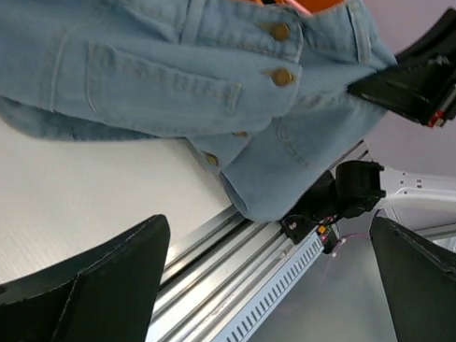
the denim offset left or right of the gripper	142 millimetres left.
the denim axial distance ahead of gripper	190 millimetres.
